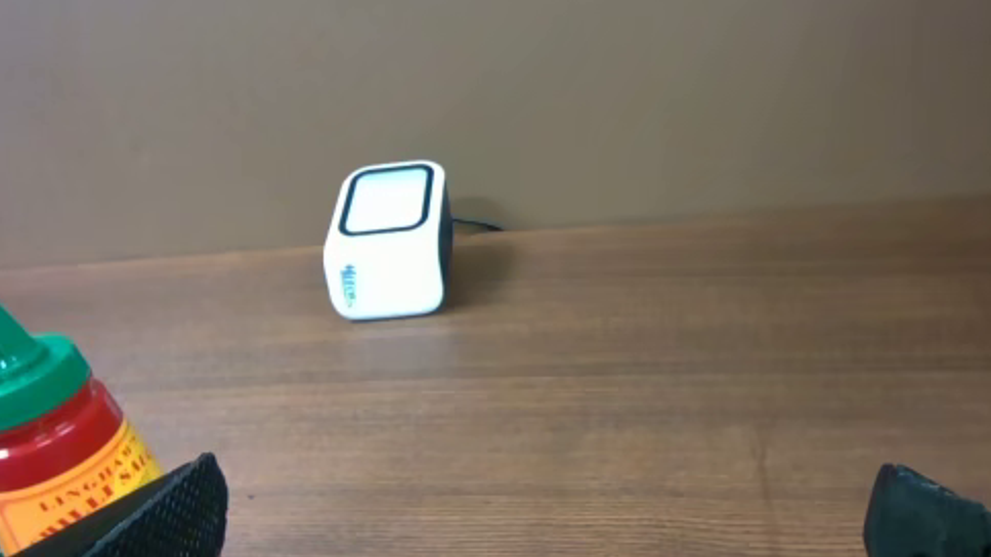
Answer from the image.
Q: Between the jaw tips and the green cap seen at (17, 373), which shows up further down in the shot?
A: the jaw tips
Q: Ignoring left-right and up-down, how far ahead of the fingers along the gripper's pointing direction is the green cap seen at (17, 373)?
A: 9.7 cm
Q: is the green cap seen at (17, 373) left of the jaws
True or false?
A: true
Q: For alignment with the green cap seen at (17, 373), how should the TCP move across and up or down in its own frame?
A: left: 16.5 cm, down: 4.8 cm
